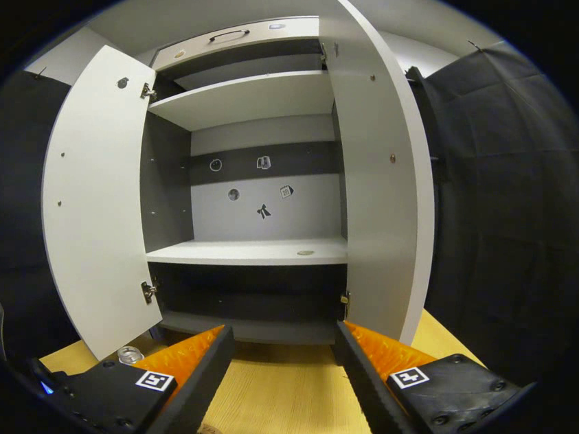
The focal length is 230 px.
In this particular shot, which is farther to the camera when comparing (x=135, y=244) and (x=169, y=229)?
(x=169, y=229)

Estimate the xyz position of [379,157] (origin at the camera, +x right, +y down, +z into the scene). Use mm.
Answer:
(88, -66, 194)

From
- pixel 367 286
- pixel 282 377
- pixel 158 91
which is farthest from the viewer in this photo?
pixel 158 91

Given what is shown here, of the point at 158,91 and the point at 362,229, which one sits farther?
the point at 158,91

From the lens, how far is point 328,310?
1.787ft

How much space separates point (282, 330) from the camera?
458mm

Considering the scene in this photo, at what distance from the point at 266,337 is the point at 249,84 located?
2.178 feet

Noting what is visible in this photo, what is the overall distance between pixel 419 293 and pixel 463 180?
92.2 centimetres

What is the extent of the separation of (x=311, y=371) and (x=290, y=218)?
1.548ft

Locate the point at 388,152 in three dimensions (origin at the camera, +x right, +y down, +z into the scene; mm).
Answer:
(87, -65, 171)

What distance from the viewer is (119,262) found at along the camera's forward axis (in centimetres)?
34.8

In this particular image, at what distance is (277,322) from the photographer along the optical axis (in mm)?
494

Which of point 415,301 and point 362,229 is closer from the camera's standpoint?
point 415,301

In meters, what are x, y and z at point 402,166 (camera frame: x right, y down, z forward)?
(0.087, -0.045, 0.149)

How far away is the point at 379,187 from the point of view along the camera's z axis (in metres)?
0.203

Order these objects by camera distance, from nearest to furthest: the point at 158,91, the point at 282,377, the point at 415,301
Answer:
1. the point at 415,301
2. the point at 282,377
3. the point at 158,91

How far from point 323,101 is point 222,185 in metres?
0.404

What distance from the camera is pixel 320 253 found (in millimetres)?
411

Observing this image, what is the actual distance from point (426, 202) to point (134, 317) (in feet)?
1.851

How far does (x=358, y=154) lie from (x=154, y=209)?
0.486 meters

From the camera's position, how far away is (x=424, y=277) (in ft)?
0.436

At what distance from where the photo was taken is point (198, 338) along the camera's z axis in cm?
11.1

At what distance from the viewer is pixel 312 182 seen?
2.018 ft
